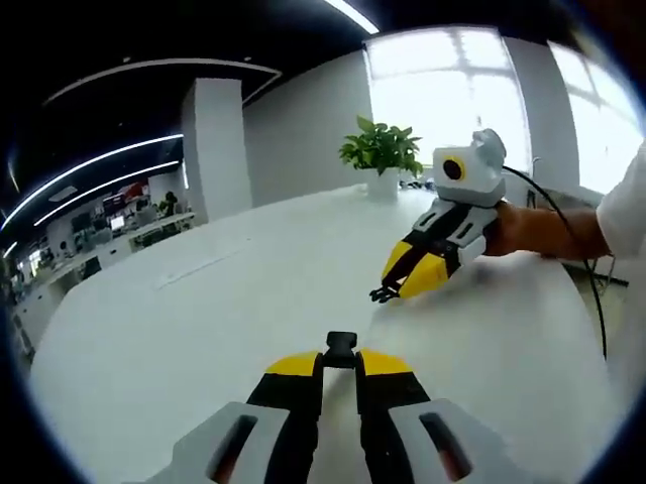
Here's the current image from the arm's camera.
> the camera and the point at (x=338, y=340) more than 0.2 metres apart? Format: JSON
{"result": false}
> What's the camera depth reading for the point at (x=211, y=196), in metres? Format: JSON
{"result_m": 1.89}
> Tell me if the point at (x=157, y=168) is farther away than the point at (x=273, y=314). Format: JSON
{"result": true}
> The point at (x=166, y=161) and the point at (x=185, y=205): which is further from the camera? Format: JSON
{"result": "point at (x=166, y=161)"}
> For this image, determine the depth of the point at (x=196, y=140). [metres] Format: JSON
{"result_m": 1.60}
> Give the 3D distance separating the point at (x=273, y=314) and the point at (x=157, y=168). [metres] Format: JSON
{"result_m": 5.66}
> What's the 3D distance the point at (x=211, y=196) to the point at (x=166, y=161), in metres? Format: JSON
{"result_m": 3.43}
